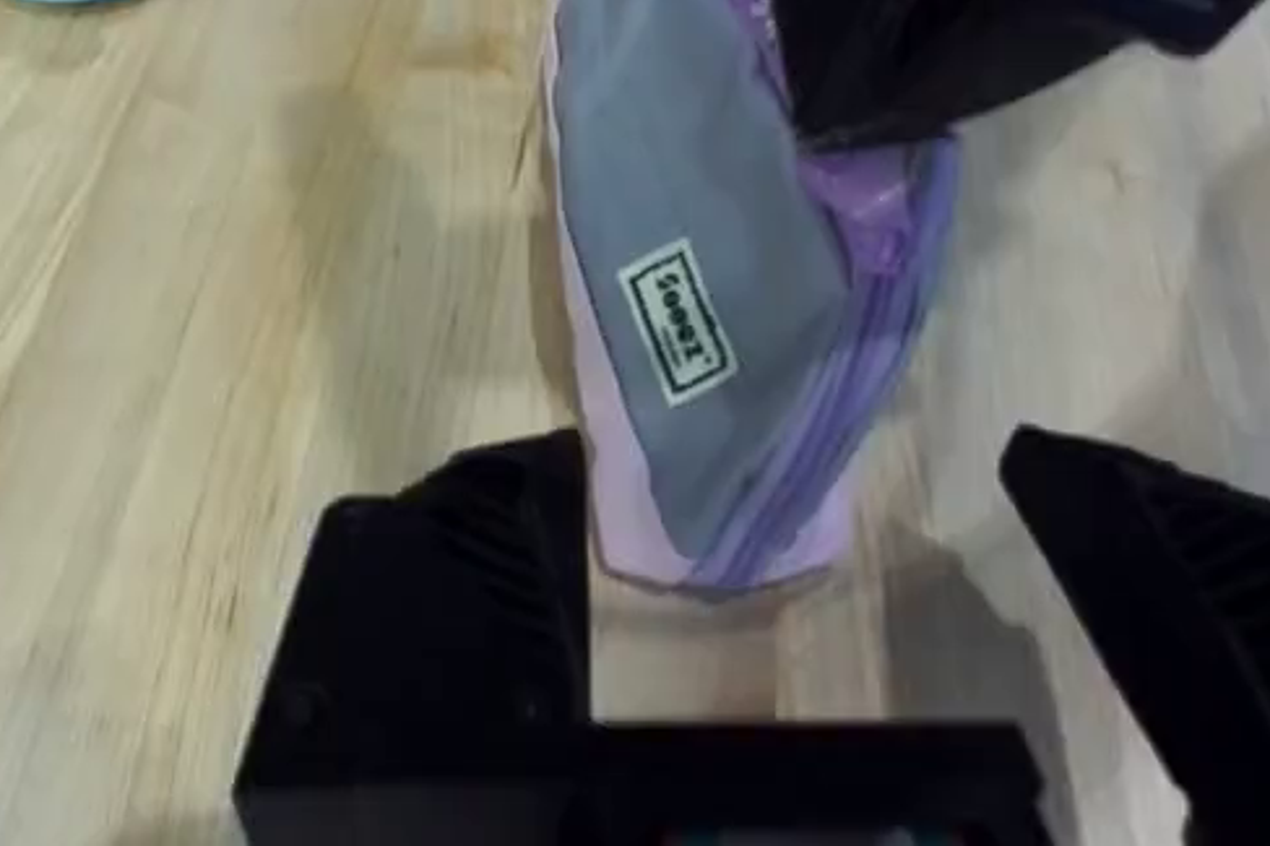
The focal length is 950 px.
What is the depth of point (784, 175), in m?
0.216
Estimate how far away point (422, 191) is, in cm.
31.8
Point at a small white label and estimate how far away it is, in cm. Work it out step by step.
Position in the image: (688, 347)
Edges: (650, 254), (705, 392)
Apparent span = √((705 - 650)² + (392 - 254)²) = 149 px
Real span ≈ 4.0 cm
Distance = focal length × real span / apparent span = 950 × 4.0 / 149 = 25.5 cm
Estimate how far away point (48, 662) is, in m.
0.244
